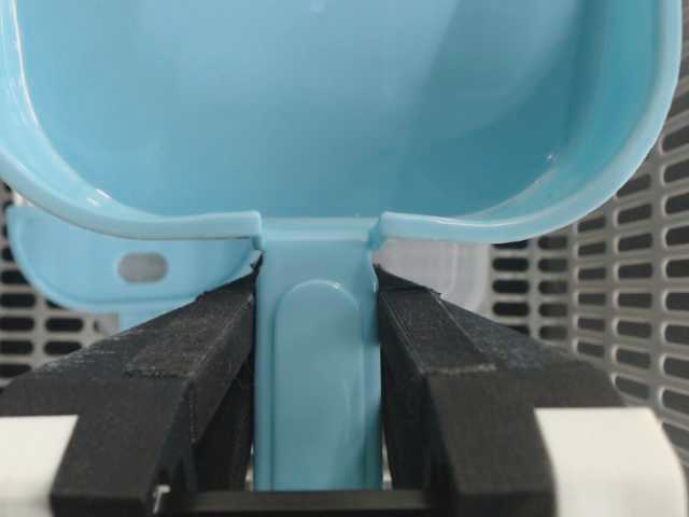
(1) The surface at [48, 337] — depth? Report lengths in centimeters.
Solution: ~34.2 centimetres.
(2) The surface at [44, 240] — depth? Report lengths in centimeters.
Solution: ~32.6 centimetres.
(3) The surface at [25, 316] — depth? Report lengths in centimeters.
Solution: ~34.5 centimetres.
(4) The surface at [75, 322] — depth? Report lengths in centimeters.
Solution: ~34.3 centimetres.
(5) The surface at [38, 261] — depth? Report lengths in centimeters.
Solution: ~32.5 centimetres.
(6) The surface at [86, 304] — depth? Report lengths in centimeters.
Solution: ~32.3 centimetres.
(7) How far back from the lens is the surface at [191, 275]? Report lengths in centimeters.
Solution: ~32.7 centimetres.
